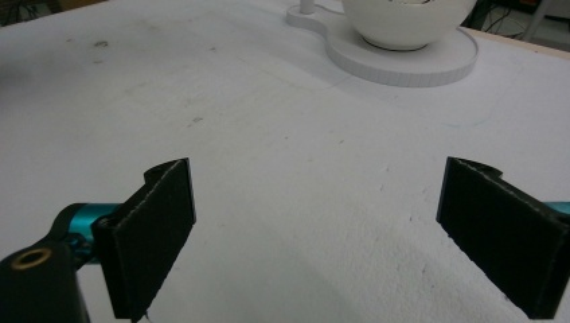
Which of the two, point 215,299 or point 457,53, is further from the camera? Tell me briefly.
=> Seen from the camera, of point 215,299 and point 457,53 the further one is point 457,53.
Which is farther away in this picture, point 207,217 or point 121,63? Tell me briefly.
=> Between point 207,217 and point 121,63, the one lying at greater depth is point 121,63.
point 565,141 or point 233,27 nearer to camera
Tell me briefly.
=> Between point 565,141 and point 233,27, the lens is nearest to point 565,141.
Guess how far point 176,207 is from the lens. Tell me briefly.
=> Point 176,207 is at a depth of 87 millimeters.
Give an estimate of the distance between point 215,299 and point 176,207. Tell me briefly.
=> Point 215,299 and point 176,207 are 84 millimeters apart.
